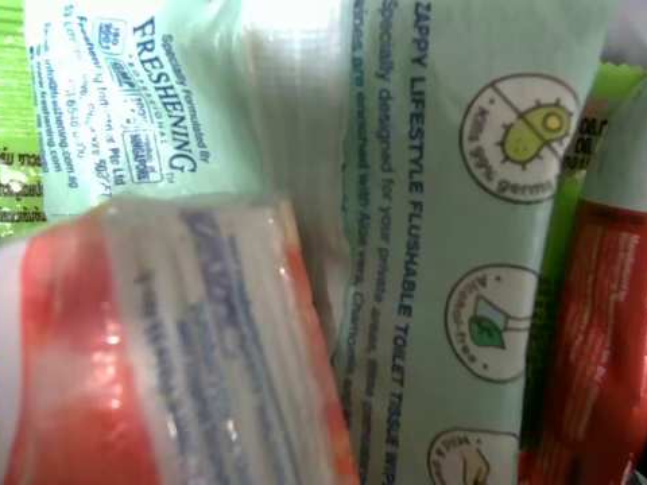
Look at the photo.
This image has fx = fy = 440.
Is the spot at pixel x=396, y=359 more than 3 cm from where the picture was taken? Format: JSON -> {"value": true}
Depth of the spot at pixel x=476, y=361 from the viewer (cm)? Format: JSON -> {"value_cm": 6.4}
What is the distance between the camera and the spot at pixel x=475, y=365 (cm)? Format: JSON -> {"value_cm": 6.4}
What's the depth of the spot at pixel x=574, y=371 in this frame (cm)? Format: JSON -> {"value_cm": 7.1}
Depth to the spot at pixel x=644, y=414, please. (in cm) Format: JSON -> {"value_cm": 6.3}
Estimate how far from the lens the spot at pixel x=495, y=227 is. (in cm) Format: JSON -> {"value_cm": 5.9}
